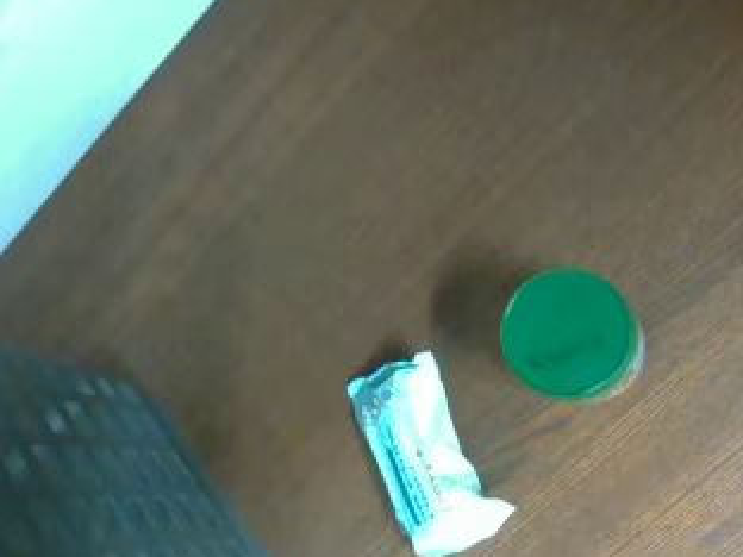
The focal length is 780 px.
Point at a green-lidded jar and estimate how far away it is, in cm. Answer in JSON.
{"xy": [570, 334], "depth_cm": 39.0}
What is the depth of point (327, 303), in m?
0.535
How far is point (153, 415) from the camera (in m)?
0.546
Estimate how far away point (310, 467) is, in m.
0.524
